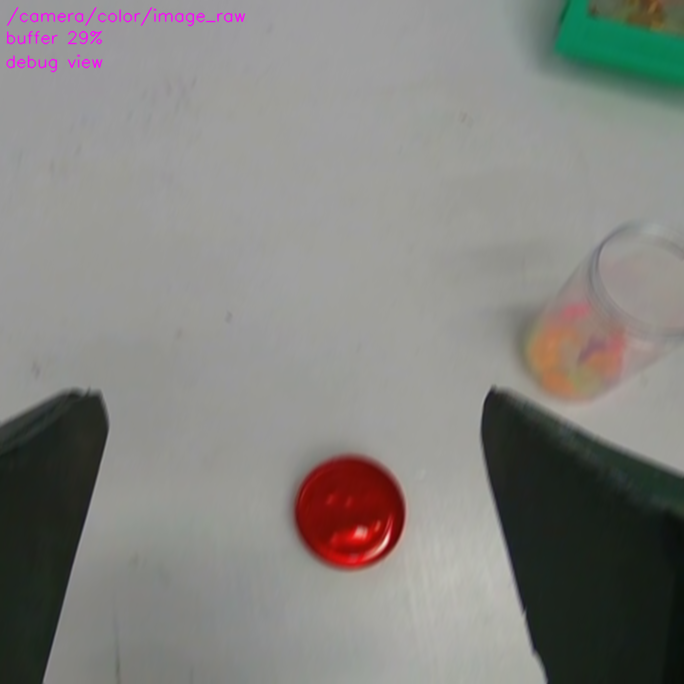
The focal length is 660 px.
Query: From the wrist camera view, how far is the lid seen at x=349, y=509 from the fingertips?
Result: about 0.257 m
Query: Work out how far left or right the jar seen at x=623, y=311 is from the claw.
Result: 0.158 m to the right
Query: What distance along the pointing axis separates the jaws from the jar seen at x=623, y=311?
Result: about 0.126 m
